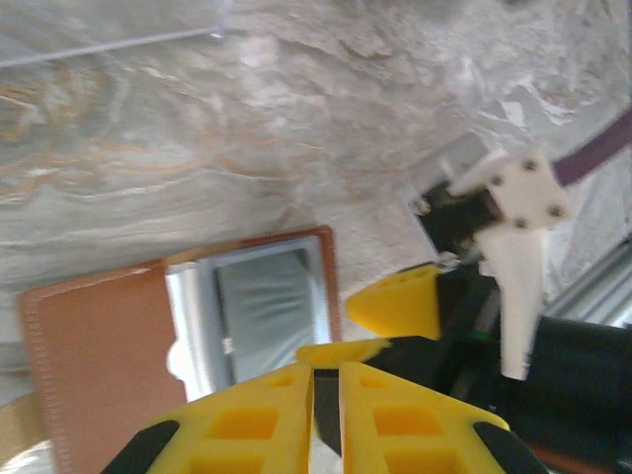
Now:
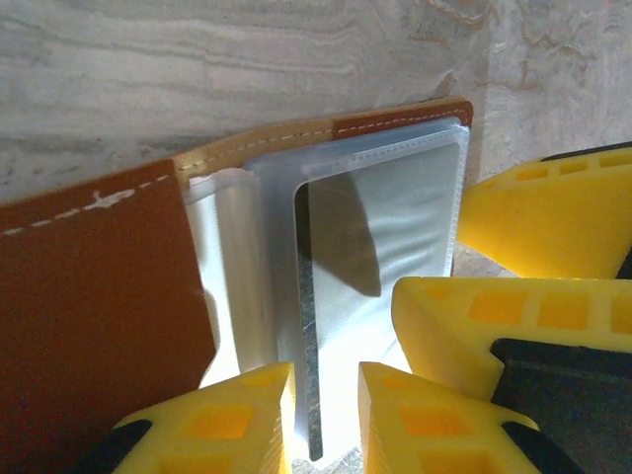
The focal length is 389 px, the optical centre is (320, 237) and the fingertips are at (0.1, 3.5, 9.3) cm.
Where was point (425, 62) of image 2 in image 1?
[268, 205]
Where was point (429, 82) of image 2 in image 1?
[274, 213]
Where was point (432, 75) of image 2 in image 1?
[274, 210]
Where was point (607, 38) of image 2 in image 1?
[423, 155]
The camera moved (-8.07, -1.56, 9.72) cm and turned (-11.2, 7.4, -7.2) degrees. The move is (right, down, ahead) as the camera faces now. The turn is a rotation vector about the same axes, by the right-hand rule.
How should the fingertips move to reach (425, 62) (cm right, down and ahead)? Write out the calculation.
In image 1: (268, 205)
Lens distortion: small
Without the rotation = (268, 205) rotated by (11.2, -7.4, 7.2) degrees = (222, 114)
Shift in x = 222 - 425 = -203 px
Pixels from centre = 222 - 320 = -98 px
Depth = (focal length * move right - pixels from centre * move ahead) / shift = (389 * (-8.07) - (-98) * 9.72) / (-203) = (-3139.23 - (-952.56)) / (-203) = -2186.67 / (-203) = 10.8 cm
Right of the camera = (x - centre x) * depth / focal length = (425 - 320) * 10.8 / 389 = 2.9 cm
Down from the camera = (y - centre y) * depth / focal length = (62 - 237) * 10.8 / 389 = -4.9 cm
From the fingertips = (right, down, depth) - fingertips = (2.9, -4.9, 10.8) - (0.1, 3.5, 9.3) = (2.8, -8.4, 1.5) cm
Is that point where the fingertips would close? no
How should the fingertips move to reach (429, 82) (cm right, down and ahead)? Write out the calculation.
In image 1: (274, 213)
Lens distortion: small
Without the rotation = (274, 213) rotated by (11.2, -7.4, 7.2) degrees = (228, 124)
Shift in x = 228 - 429 = -201 px
Pixels from centre = 228 - 320 = -92 px
Depth = (focal length * move right - pixels from centre * move ahead) / shift = (389 * (-8.07) - (-92) * 9.72) / (-201) = (-3139.23 - (-894.24)) / (-201) = -2244.99 / (-201) = 11.2 cm
Right of the camera = (x - centre x) * depth / focal length = (429 - 320) * 11.2 / 389 = 3.1 cm
Down from the camera = (y - centre y) * depth / focal length = (82 - 237) * 11.2 / 389 = -4.5 cm
From the fingertips = (right, down, depth) - fingertips = (3.1, -4.5, 11.2) - (0.1, 3.5, 9.3) = (3.0, -8.0, 1.9) cm
Is that point where the fingertips would close? no
